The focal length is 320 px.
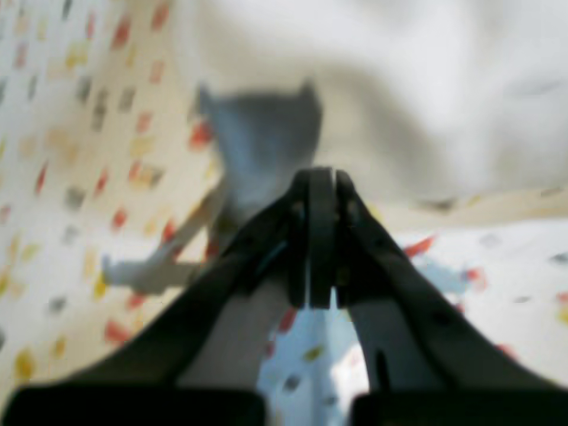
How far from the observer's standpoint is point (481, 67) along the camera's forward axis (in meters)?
0.16

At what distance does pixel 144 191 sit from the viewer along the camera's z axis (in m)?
0.18

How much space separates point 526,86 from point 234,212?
6.47 inches

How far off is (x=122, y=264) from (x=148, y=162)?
0.06 meters

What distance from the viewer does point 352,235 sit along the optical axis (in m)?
0.09

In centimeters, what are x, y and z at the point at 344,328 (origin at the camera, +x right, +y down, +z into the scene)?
(2.9, 5.6, 15.3)

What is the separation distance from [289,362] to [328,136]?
11.4 centimetres

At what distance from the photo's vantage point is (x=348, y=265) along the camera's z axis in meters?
0.09

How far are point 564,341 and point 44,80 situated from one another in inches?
12.08

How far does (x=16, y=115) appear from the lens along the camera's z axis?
198mm

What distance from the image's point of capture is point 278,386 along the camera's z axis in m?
0.15

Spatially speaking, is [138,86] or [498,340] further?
[138,86]

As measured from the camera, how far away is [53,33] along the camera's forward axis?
0.20 metres

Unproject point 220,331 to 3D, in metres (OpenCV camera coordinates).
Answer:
(-0.012, 0.023, 0.064)

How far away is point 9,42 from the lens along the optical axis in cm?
20.7

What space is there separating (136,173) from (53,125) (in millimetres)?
58

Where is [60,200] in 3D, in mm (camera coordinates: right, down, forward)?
(-119, -7, 186)

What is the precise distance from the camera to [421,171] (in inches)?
6.18

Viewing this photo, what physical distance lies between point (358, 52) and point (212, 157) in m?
0.10
